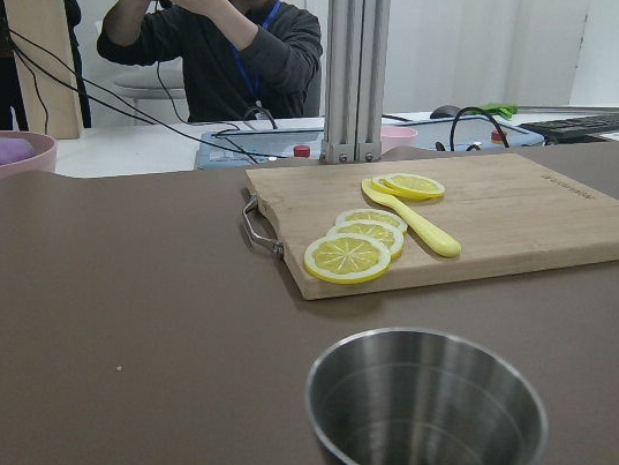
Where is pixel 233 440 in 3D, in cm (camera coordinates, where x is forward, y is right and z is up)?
(24.8, -3.5, -9.6)

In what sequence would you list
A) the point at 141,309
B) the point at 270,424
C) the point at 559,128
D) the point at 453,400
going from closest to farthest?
the point at 453,400, the point at 270,424, the point at 141,309, the point at 559,128

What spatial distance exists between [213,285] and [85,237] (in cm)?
13.8

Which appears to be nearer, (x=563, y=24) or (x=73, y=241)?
(x=73, y=241)

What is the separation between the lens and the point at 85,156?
1000 mm

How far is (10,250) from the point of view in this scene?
1.374 ft

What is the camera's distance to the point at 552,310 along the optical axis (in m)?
0.355

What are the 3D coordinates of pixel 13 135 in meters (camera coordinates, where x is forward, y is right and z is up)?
(0.761, -0.417, 0.137)

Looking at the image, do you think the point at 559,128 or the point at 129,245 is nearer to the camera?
the point at 129,245

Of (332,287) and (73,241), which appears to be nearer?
(332,287)

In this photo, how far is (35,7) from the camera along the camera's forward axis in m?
1.011

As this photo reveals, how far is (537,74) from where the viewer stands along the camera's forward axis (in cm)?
237.3

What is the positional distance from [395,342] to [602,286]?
1.059 ft

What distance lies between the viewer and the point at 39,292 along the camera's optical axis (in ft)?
1.196

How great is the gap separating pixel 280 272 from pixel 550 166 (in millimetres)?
424

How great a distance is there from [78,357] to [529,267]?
0.312 m

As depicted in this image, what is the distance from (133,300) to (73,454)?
130 mm

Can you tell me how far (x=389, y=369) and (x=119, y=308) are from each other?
26.3cm

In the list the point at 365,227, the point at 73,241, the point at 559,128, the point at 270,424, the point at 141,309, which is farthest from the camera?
the point at 559,128

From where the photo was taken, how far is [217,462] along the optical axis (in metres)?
0.237

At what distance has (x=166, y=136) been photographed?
1.137 meters

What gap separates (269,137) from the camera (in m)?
1.031

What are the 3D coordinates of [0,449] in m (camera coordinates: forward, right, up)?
(0.241, -0.138, -0.097)
